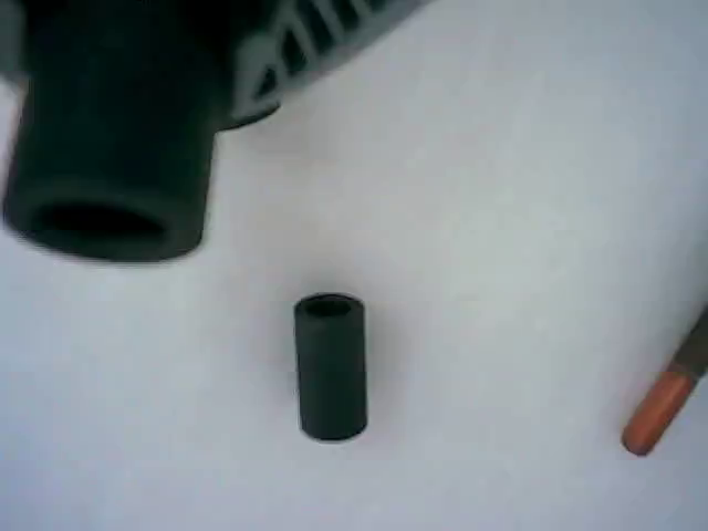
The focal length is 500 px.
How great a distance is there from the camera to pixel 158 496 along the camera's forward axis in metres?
0.251

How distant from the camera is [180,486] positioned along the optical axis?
0.252 metres

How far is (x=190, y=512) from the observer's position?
0.809 feet

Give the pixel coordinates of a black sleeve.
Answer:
[111, 145]

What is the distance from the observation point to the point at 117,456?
0.262 meters

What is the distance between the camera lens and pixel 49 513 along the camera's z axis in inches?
9.97
